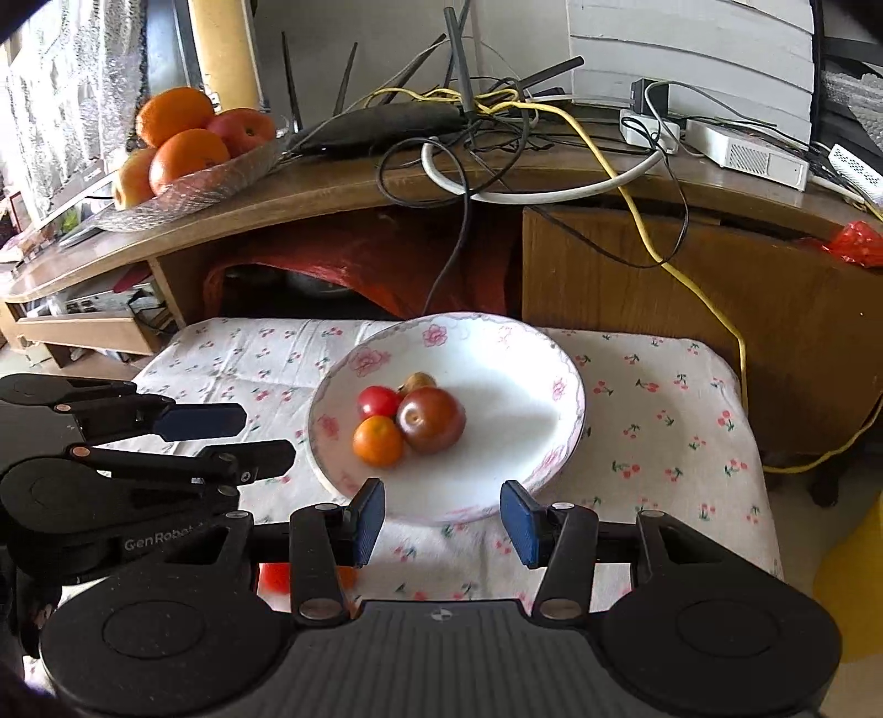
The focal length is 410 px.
For a 2 cm opening, is the brown fruit seen at (430,420) narrow enough?
no
In this image, which is closer: the brown fruit seen at (430,420) or the white floral bowl?
the brown fruit
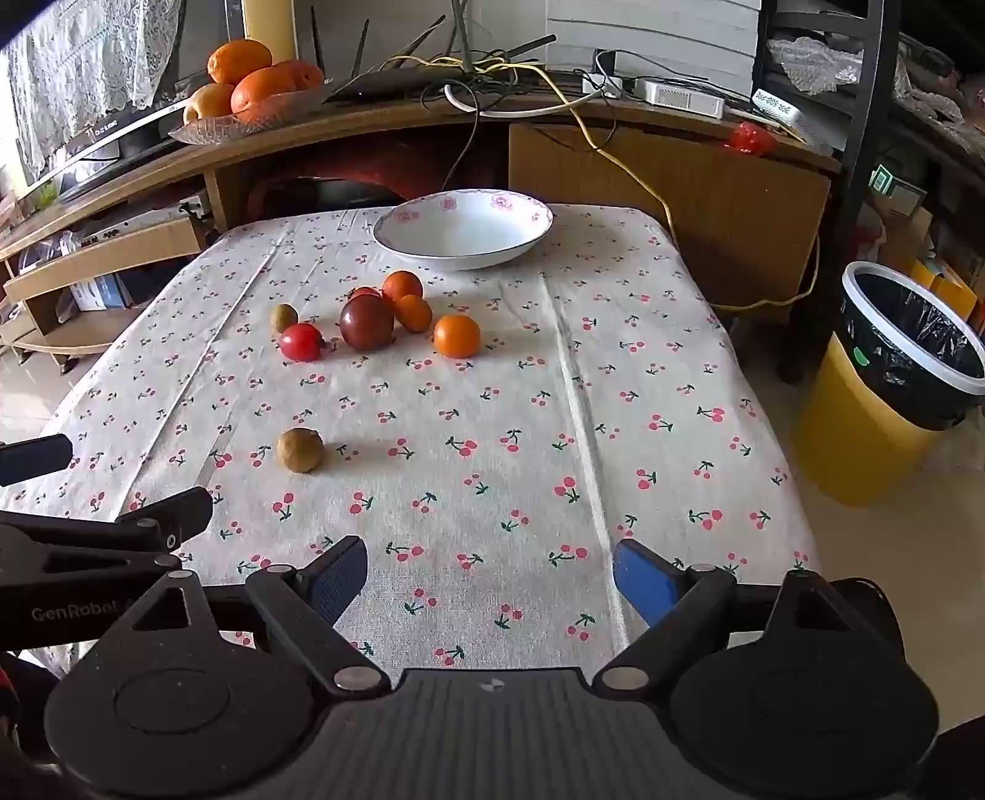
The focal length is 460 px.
For a 2 cm opening, is the orange seen at (456,332) narrow enough?
no
In this image, which is closer: the orange seen at (456,332) or the white flower-rimmed plate seen at (463,229)?
the orange
